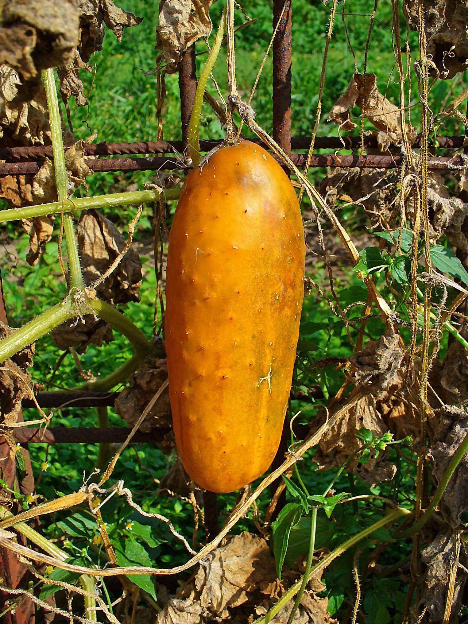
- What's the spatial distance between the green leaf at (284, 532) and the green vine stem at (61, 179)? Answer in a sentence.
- I'd say 24.6 cm.
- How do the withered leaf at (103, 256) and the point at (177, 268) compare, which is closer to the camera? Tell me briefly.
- The point at (177, 268).
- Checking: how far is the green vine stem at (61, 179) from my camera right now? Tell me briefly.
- Close to 56.8 cm.
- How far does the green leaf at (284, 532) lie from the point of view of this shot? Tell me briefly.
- Around 57.9 cm.
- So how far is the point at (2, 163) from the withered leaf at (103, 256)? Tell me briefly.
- About 9.0 cm, straight-line.
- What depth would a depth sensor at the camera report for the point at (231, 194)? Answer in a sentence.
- I'd estimate 52.2 cm.
